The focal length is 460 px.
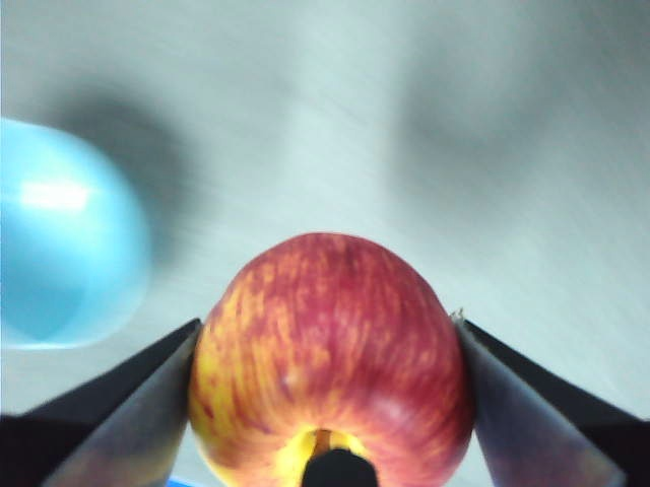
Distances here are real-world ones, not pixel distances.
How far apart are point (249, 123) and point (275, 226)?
0.206 ft

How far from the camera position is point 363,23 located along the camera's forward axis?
0.816 ft

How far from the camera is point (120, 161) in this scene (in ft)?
0.935

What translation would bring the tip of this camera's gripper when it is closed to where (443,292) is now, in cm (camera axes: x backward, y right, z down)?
(-13.5, 6.5, 0.4)

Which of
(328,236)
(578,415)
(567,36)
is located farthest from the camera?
(567,36)

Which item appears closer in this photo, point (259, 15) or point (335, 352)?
point (335, 352)

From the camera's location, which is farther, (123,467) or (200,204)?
(200,204)

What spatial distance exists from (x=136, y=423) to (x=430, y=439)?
0.060 metres

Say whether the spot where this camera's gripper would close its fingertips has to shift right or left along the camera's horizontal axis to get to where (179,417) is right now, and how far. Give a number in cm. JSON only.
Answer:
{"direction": "left", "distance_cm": 3.6}

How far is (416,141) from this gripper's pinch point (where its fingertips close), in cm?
15.5

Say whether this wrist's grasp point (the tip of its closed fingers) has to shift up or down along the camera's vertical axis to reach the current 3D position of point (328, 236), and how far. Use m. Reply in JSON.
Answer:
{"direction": "up", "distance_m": 0.027}

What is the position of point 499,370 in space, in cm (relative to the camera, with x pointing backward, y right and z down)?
(-10.2, 3.7, 2.9)

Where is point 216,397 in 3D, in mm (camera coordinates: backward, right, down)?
(-98, -25, 33)

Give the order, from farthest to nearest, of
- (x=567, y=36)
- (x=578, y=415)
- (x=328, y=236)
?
(x=567, y=36) > (x=328, y=236) > (x=578, y=415)

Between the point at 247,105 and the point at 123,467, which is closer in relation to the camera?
the point at 123,467

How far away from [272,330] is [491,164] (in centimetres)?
19.6

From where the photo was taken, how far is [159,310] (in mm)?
298

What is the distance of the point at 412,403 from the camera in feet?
0.316

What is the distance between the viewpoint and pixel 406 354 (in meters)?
0.097

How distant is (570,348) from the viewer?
0.264 meters

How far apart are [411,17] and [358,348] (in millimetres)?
210

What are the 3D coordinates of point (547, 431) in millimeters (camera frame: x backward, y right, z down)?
(-86, 40, 36)

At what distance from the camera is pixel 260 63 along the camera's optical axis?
0.261 m

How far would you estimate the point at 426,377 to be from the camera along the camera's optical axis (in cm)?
9.8

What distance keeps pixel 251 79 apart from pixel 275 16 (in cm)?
3.6

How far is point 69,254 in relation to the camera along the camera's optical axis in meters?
0.264

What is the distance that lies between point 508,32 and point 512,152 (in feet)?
0.202
